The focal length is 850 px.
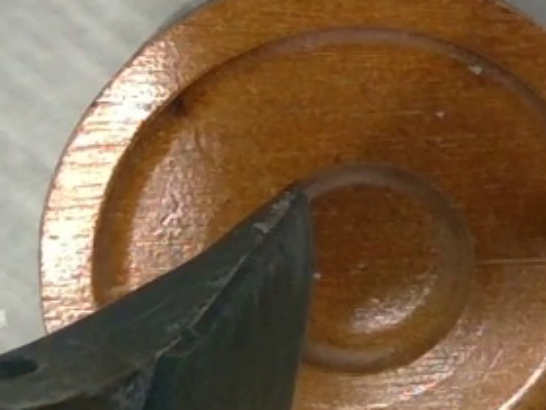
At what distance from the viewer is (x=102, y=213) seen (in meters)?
0.156

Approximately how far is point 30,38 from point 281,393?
0.238 feet

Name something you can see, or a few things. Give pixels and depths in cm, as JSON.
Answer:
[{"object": "orange-brown ringed wooden coaster", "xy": [373, 75], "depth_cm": 14.3}]

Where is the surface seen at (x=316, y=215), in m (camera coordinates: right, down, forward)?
(0.008, 0.002, 0.154)

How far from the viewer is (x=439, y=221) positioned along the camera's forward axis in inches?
5.94

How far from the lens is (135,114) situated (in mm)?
149

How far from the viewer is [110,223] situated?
0.157 meters

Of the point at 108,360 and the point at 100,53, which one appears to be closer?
the point at 108,360

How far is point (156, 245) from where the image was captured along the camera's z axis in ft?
0.522

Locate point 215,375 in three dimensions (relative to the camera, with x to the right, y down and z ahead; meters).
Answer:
(-0.005, 0.018, 0.095)

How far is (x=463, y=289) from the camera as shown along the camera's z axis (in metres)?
0.155

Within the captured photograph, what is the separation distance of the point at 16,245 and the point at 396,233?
6.8 centimetres

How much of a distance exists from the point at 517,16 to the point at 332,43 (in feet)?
0.104

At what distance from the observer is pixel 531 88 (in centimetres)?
13.9

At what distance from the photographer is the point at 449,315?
0.513 feet

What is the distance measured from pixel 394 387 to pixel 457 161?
46 mm

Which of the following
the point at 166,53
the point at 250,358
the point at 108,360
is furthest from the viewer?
the point at 166,53
